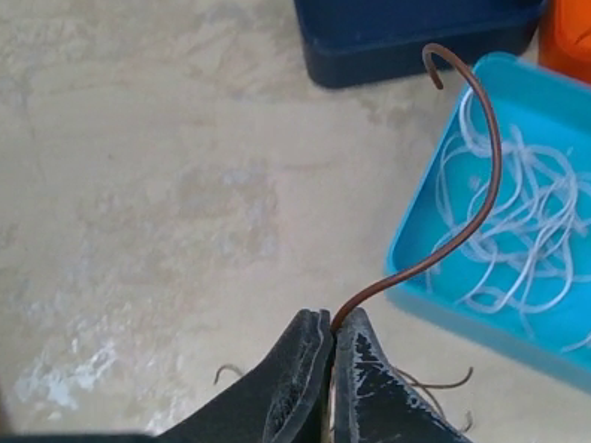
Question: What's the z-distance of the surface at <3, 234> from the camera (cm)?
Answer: 48.7 cm.

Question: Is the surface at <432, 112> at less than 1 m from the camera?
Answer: Yes.

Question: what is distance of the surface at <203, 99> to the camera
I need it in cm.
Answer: 51.2 cm.

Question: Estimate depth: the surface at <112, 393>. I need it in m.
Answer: 0.442 m.

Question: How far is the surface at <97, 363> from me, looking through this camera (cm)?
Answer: 44.9 cm.

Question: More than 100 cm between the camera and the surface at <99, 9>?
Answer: No.

